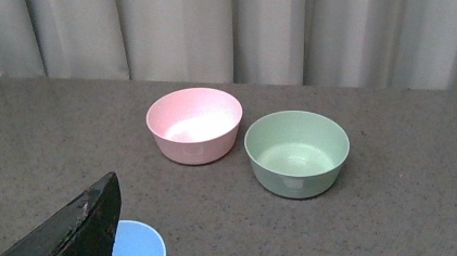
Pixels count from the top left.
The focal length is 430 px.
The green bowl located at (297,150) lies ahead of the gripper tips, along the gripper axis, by 35.6 centimeters.
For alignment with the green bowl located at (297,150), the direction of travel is right.
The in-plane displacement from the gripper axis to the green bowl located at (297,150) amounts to 4.6 centimeters right and 27.1 centimeters down.
